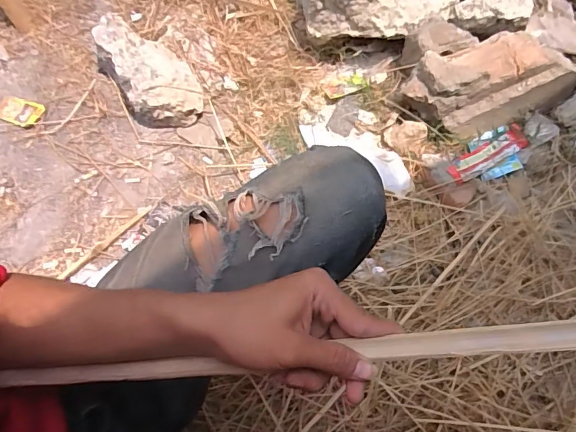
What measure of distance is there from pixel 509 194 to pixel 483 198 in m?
0.062

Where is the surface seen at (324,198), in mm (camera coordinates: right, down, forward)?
(34, -14, 388)

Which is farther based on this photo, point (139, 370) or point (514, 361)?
point (514, 361)

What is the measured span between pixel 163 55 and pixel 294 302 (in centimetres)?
95.2

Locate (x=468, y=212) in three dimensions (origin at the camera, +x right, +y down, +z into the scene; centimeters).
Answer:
(38.0, -0.5, 90.0)

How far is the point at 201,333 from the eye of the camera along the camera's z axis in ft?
1.029

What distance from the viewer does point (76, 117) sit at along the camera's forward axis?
1099mm

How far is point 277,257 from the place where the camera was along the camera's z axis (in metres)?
0.402

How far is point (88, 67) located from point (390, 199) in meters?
0.811

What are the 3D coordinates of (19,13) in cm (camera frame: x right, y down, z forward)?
(-64.6, -48.5, 118.6)

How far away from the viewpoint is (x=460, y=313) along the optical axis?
31.04 inches

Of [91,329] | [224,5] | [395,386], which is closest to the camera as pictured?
[91,329]

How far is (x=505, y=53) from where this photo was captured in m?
0.907

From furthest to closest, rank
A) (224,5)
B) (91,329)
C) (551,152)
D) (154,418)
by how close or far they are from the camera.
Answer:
(224,5), (551,152), (154,418), (91,329)

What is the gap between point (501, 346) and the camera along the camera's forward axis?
28.3cm

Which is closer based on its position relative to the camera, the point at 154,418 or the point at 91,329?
the point at 91,329

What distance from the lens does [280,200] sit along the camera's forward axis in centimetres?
40.0

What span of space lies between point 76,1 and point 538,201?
1.242 m

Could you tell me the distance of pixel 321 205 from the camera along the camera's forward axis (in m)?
0.389

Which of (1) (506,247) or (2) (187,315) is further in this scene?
(1) (506,247)

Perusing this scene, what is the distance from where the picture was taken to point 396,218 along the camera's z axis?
93.1 centimetres

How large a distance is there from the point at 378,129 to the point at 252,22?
1.487 feet

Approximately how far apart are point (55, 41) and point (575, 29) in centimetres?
126.6
